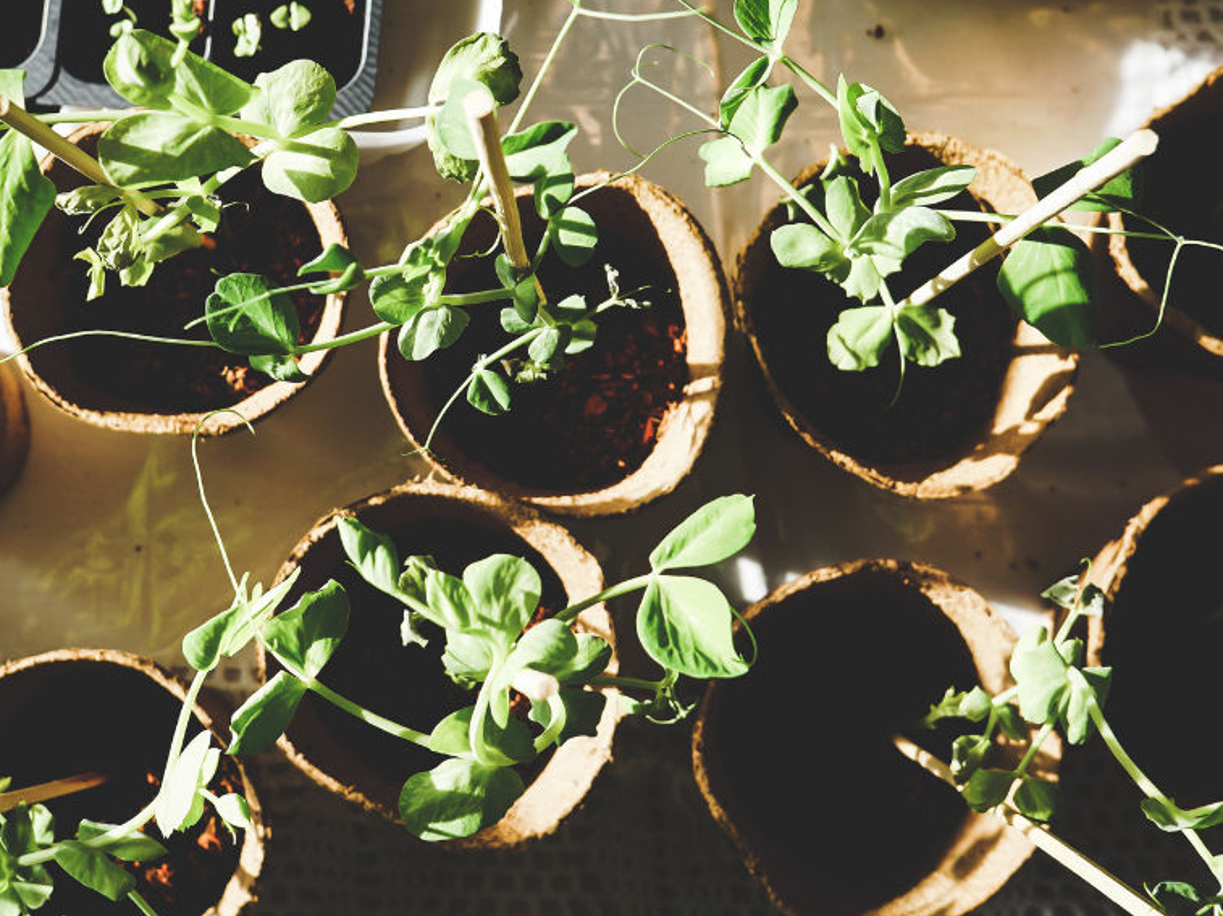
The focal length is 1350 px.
Identify the one closer to the camera: the green seedling leaf at (13, 207) or the brown biodegradable pot at (420, 669). Return JSON. Answer: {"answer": "green seedling leaf"}
Set the gripper width for the brown biodegradable pot at (420, 669): how wide is it, in centimetres? Return JSON. Answer: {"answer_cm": 8.9}
